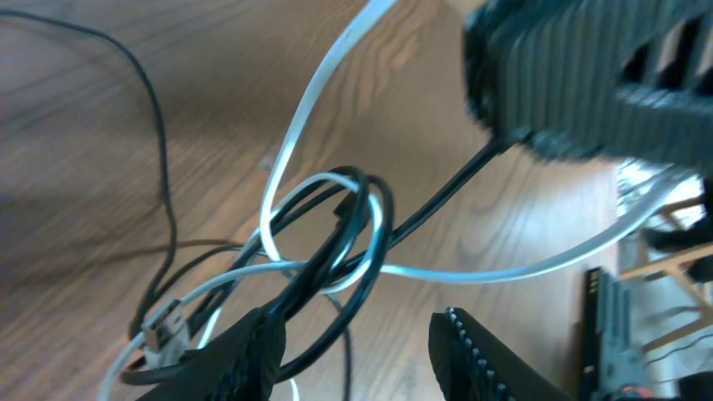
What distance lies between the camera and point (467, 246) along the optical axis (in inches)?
16.97

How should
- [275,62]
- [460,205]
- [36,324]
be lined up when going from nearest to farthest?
[36,324] < [275,62] < [460,205]

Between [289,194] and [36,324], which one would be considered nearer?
[36,324]

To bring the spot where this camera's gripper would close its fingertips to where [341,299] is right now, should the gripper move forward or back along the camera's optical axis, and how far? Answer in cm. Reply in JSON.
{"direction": "forward", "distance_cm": 23.8}

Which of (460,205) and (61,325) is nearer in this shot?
(61,325)

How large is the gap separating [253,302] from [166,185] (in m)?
0.125

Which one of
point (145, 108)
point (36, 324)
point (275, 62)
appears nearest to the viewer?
point (36, 324)

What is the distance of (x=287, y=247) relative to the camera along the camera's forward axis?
0.332 m

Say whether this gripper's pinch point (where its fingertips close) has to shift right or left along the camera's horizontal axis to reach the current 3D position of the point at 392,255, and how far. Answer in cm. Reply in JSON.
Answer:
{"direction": "right", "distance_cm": 3.6}

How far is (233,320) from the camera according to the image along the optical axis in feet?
0.935

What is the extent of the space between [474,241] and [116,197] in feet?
1.217

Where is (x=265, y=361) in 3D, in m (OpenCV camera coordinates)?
(-0.017, 0.030, 0.066)

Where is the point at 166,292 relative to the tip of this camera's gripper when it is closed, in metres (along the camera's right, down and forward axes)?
(-0.145, 0.036, 0.177)

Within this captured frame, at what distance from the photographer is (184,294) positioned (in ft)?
0.910

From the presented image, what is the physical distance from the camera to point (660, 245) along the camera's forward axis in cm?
170.7

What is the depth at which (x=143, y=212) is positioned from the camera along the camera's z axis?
290 mm

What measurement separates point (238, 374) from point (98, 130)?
325 mm

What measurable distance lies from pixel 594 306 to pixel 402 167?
310mm

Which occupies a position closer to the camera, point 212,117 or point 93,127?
point 93,127

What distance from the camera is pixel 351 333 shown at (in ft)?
1.060

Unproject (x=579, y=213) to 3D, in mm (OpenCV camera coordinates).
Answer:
(351, 20, 572)

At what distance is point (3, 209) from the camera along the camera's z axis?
0.251 m

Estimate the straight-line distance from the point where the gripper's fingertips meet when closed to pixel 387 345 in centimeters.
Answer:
25.8

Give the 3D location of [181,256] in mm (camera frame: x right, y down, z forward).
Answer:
(-143, 45, 288)

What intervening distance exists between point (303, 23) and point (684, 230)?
6.746 feet

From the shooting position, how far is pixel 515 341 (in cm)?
40.1

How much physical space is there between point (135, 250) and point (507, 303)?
0.383 metres
